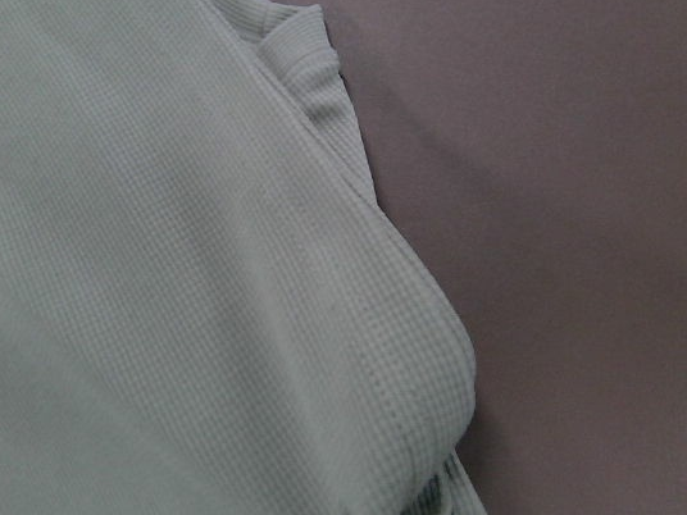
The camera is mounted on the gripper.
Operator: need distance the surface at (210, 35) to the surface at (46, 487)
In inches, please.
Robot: 6.9 in
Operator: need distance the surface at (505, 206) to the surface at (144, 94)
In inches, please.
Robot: 5.2 in
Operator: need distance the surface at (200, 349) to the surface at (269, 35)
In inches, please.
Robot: 4.5 in
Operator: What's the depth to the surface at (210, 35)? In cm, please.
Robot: Looks like 20.5 cm.
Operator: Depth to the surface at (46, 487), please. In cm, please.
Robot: Approximately 21.7 cm.
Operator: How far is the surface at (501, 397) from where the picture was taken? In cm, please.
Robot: Its depth is about 20.0 cm.
